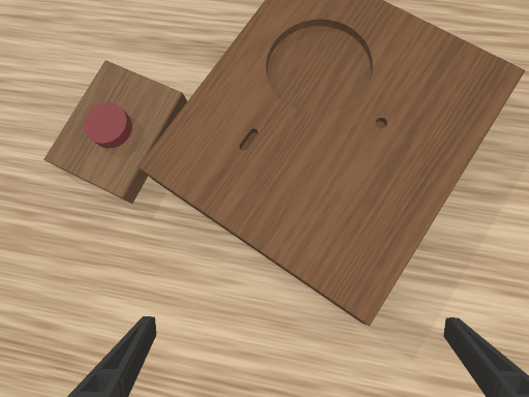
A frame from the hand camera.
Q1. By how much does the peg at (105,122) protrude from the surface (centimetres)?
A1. 0.7 cm

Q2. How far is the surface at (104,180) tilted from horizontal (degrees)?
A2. 0 degrees

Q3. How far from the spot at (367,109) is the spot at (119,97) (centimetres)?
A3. 12.8 cm

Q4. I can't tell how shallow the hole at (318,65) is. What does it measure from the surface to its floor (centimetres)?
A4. 0.5 cm

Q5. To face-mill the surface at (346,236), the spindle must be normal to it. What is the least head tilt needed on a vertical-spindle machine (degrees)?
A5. 0 degrees

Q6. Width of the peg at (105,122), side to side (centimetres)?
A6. 2.2 cm

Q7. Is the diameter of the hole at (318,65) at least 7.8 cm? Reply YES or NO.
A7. NO

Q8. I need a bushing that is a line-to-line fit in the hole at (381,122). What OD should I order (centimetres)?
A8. 0.5 cm

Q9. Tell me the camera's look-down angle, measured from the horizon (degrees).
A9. 75 degrees

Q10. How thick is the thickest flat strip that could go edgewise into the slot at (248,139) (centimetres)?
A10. 0.4 cm

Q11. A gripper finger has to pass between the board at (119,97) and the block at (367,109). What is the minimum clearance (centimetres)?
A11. 0.4 cm

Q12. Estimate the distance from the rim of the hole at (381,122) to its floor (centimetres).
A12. 0.4 cm

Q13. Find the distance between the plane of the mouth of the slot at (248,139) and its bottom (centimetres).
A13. 0.5 cm

